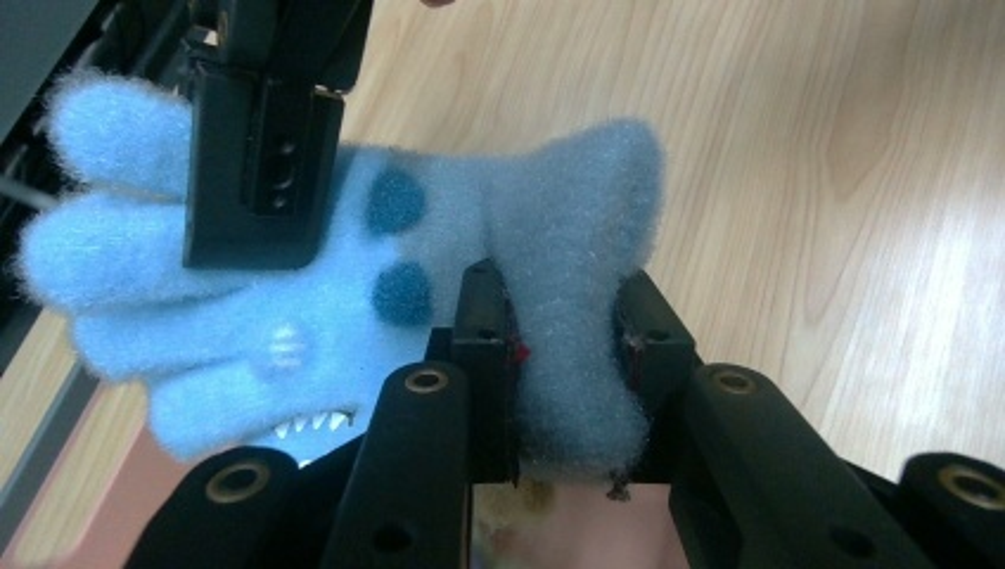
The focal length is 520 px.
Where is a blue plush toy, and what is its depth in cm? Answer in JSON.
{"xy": [356, 278], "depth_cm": 9.8}
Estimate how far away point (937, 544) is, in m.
0.053
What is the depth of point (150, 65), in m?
1.494
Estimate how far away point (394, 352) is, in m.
0.098
